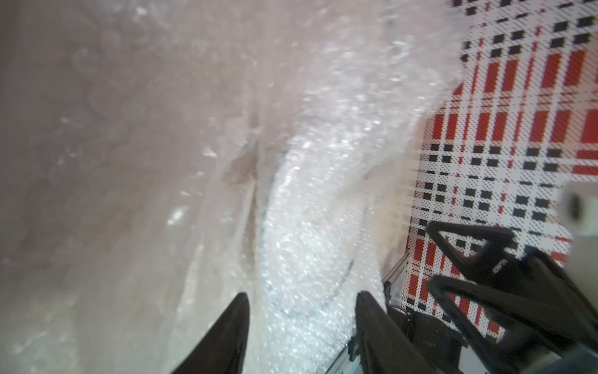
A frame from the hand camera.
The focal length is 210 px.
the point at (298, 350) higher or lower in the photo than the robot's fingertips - Lower.
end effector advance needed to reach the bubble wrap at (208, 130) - 6 cm.
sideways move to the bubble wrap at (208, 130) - 6 cm to the left.
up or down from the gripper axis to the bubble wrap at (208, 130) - Up.
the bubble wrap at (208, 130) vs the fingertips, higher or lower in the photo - Higher.
